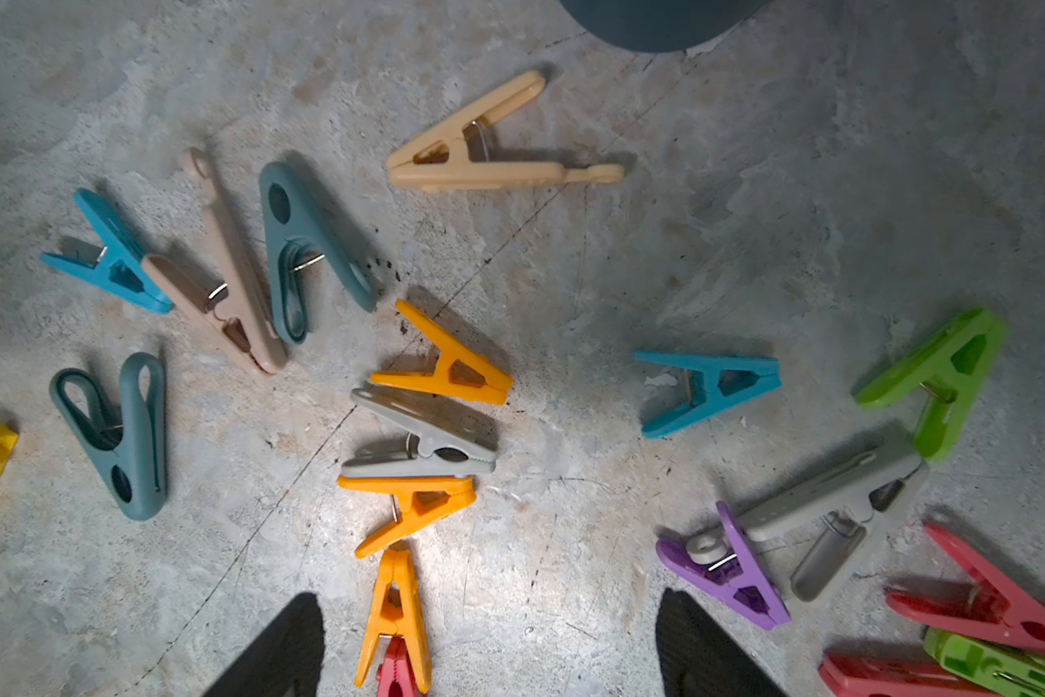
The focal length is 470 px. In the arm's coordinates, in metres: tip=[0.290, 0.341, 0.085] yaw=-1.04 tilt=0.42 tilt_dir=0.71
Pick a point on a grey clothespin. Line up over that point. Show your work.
Grey clothespin: at (838, 512)
Going straight down, the gripper lands at: (494, 490)
Error right in the image: about 0.122 m
Error up in the image: about -0.003 m
Image right, in the arm's axes = (cos(yaw), sin(yaw)) = (cos(-1.04), sin(-1.04)) = (0.506, -0.862)
Image up, in the arm's axes = (-sin(yaw), cos(yaw)) = (0.862, 0.506)
Move = error right * image right + error up * image up = 0.122 * (0.506, -0.862) + (-0.003) * (0.862, 0.506) = (0.059, -0.107) m
Target = tip + move = (0.290, 0.341) + (0.059, -0.107) = (0.349, 0.234) m
Length of the move = sqrt(0.059^2 + (-0.107)^2) = 0.122 m
Already lined up (within 0.02 m)? 0.122 >= 0.02, so no
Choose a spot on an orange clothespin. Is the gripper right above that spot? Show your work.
Orange clothespin: at (394, 611)
Going straight down, the gripper lands at: (494, 490)
Error right in the image: about -0.036 m
Error up in the image: about -0.044 m
Image right, in the arm's axes = (cos(yaw), sin(yaw)) = (cos(-1.04), sin(-1.04)) = (0.506, -0.862)
Image up, in the arm's axes = (-sin(yaw), cos(yaw)) = (0.862, 0.506)
Move = error right * image right + error up * image up = -0.036 * (0.506, -0.862) + (-0.044) * (0.862, 0.506) = (-0.056, 0.009) m
Target = tip + move = (0.290, 0.341) + (-0.056, 0.009) = (0.234, 0.350) m
Length of the move = sqrt((-0.056)^2 + 0.009^2) = 0.057 m
Lined up (within 0.02 m)? 0.057 >= 0.02, so no
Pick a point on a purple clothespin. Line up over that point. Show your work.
Purple clothespin: at (732, 575)
Going straight down, the gripper lands at: (494, 490)
Error right in the image: about 0.083 m
Error up in the image: about -0.022 m
Image right, in the arm's axes = (cos(yaw), sin(yaw)) = (cos(-1.04), sin(-1.04)) = (0.506, -0.862)
Image up, in the arm's axes = (-sin(yaw), cos(yaw)) = (0.862, 0.506)
Move = error right * image right + error up * image up = 0.083 * (0.506, -0.862) + (-0.022) * (0.862, 0.506) = (0.023, -0.083) m
Target = tip + move = (0.290, 0.341) + (0.023, -0.083) = (0.313, 0.258) m
Length of the move = sqrt(0.023^2 + (-0.083)^2) = 0.086 m
Already lined up (within 0.02 m)? 0.086 >= 0.02, so no
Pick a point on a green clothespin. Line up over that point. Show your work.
Green clothespin: at (945, 375)
Going straight down, the gripper lands at: (494, 490)
Error right in the image: about 0.147 m
Error up in the image: about 0.043 m
Image right, in the arm's axes = (cos(yaw), sin(yaw)) = (cos(-1.04), sin(-1.04)) = (0.506, -0.862)
Image up, in the arm's axes = (-sin(yaw), cos(yaw)) = (0.862, 0.506)
Move = error right * image right + error up * image up = 0.147 * (0.506, -0.862) + 0.043 * (0.862, 0.506) = (0.111, -0.105) m
Target = tip + move = (0.290, 0.341) + (0.111, -0.105) = (0.401, 0.236) m
Length of the move = sqrt(0.111^2 + (-0.105)^2) = 0.153 m
Already lined up (within 0.02 m)? 0.153 >= 0.02, so no
